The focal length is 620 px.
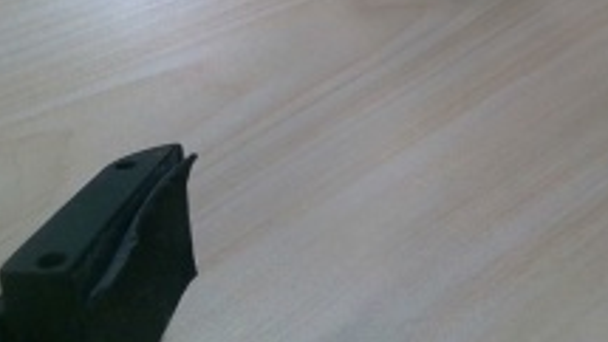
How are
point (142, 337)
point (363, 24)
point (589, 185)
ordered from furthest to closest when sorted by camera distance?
point (363, 24)
point (589, 185)
point (142, 337)

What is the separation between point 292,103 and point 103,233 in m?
0.129

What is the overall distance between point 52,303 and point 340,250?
0.106 meters

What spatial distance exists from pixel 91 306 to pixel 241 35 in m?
0.161

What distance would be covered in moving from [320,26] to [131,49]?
6.7 centimetres

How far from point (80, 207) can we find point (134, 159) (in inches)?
0.59

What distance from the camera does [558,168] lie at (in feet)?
0.610

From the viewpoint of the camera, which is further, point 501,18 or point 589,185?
point 501,18

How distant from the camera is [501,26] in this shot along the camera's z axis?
227mm

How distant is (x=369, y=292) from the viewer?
0.160 meters

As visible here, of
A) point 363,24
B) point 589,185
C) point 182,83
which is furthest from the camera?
point 363,24

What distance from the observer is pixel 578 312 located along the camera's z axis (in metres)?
0.157

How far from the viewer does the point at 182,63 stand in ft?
0.683

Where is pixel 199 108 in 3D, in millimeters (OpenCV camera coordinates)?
(-33, -20, 196)

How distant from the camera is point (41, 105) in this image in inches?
7.67

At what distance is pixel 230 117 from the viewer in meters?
0.195

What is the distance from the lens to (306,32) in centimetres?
22.0

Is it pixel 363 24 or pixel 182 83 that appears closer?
pixel 182 83

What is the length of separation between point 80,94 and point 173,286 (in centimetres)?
12.3

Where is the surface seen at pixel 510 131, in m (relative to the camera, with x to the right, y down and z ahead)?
(0.067, -0.013, 0.194)

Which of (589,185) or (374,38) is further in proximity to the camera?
(374,38)

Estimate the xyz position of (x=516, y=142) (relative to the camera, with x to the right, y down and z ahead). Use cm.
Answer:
(6.8, -0.9, 19.2)

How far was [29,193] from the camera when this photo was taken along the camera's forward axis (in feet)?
0.575
